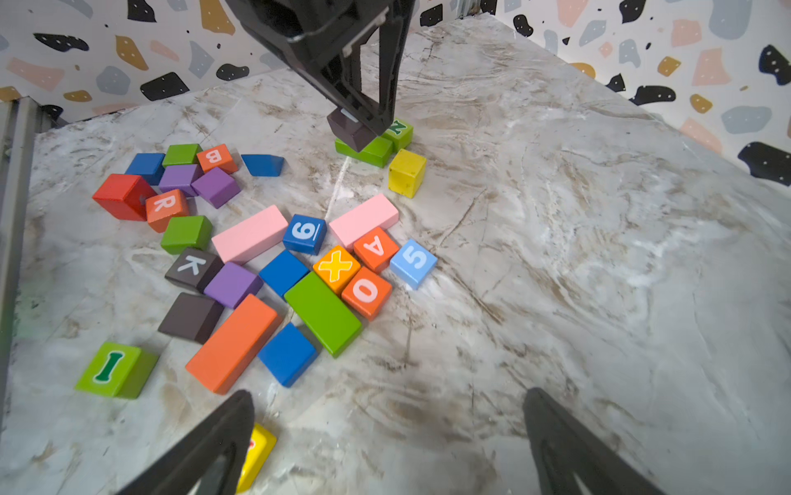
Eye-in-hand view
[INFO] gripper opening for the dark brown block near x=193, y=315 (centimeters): 3.4
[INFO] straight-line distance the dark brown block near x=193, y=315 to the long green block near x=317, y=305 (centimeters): 9.0
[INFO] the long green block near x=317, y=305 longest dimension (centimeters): 6.1
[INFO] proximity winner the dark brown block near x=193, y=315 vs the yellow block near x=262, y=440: yellow block
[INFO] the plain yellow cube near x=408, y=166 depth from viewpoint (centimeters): 27.0
